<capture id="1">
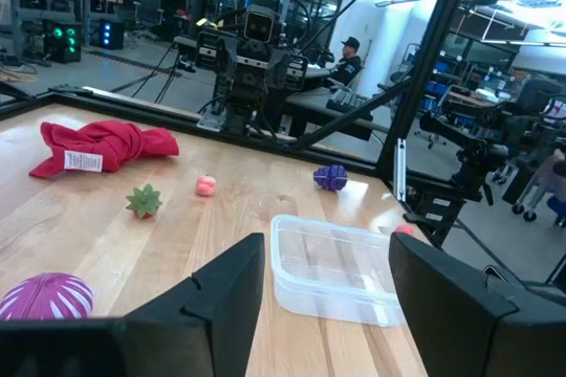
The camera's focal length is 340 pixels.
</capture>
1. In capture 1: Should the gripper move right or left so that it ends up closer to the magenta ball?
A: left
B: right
A: left
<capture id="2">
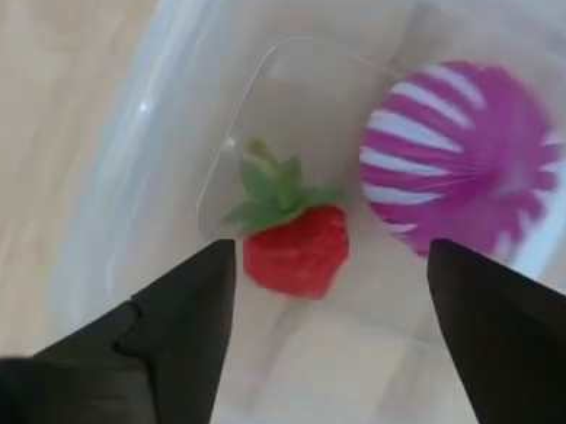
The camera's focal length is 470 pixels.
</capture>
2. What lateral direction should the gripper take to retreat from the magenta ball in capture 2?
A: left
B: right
A: left
